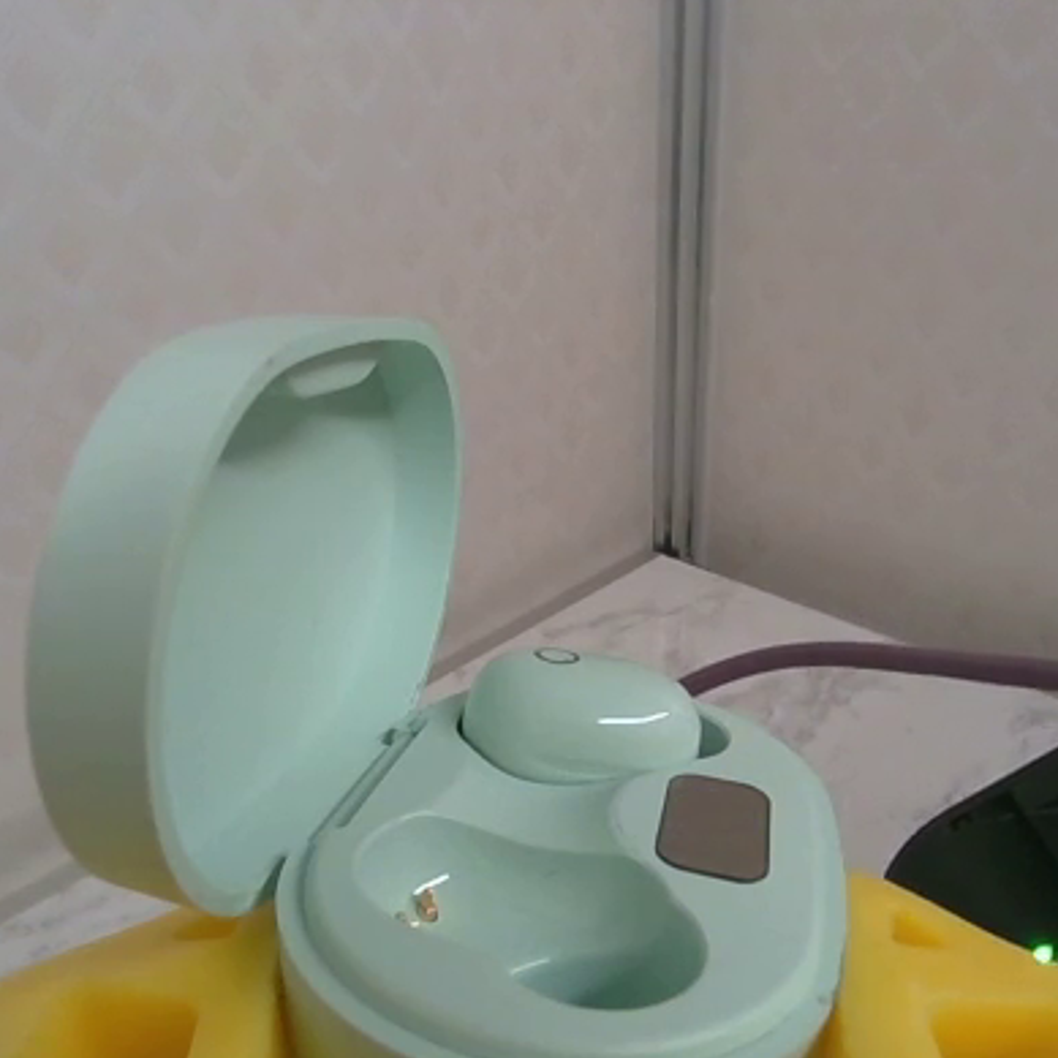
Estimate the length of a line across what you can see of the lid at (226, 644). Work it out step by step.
True size ≈ 3.8 cm
Endpoints: (155, 893), (319, 320)
Size in the image = sqrt((319 - 155)^2 + (893 - 320)^2) = 596 px
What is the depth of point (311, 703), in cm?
9.5
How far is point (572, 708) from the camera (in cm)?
9.1
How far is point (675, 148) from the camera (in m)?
0.831
